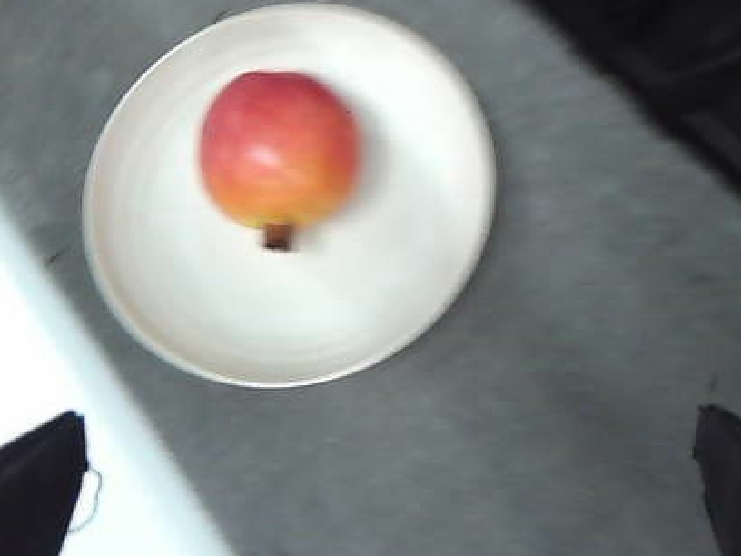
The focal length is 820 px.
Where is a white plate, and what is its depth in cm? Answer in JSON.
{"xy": [237, 313], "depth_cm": 41.0}
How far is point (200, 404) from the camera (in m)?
0.403
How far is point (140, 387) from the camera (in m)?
0.406
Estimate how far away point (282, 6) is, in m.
0.442
